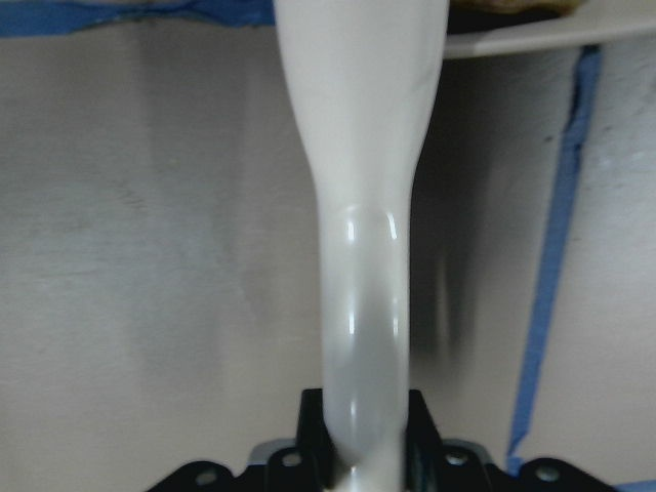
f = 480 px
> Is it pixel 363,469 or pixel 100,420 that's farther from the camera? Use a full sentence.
Ranking pixel 363,469 and pixel 100,420 by depth, the farther comes out as pixel 100,420.
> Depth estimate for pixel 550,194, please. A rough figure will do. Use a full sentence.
The z-distance from the camera to pixel 550,194 is 7 inches.
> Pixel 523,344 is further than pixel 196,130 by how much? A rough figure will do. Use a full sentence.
Taking pixel 196,130 as the reference, pixel 523,344 is farther away by 2 inches.
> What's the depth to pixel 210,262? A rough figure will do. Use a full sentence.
Pixel 210,262 lies at roughly 7 inches from the camera.
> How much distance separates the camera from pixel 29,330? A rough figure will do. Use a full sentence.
The depth of pixel 29,330 is 7 inches.
